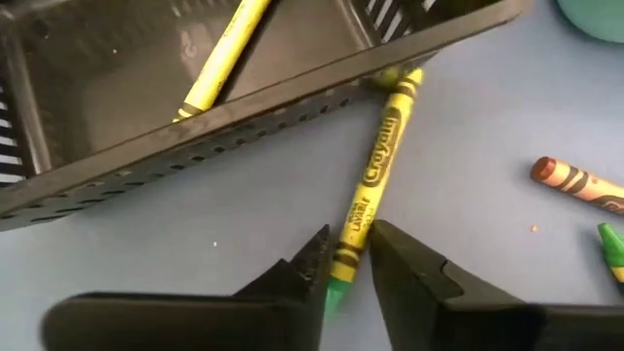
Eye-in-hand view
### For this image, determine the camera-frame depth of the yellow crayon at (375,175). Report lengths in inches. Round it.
Depth: 4 inches.

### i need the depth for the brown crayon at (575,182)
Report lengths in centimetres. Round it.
I'd estimate 10 centimetres.

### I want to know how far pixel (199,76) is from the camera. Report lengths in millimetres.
107 millimetres or so.

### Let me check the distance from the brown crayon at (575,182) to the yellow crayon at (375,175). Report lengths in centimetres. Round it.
Around 6 centimetres.

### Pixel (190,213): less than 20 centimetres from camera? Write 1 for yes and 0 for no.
1

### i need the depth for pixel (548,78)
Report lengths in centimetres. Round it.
That's 11 centimetres.

